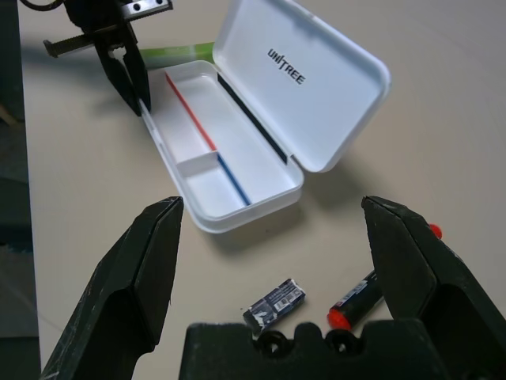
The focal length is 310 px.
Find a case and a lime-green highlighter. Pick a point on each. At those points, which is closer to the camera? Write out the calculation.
Case: at (255, 131), depth ≈ 30.9 cm
Lime-green highlighter: at (162, 57), depth ≈ 38.5 cm
Compare the depths: 30.9 < 38.5
Closer to the camera: case
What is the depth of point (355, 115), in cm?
22.3
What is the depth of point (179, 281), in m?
0.227
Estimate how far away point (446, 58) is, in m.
0.442
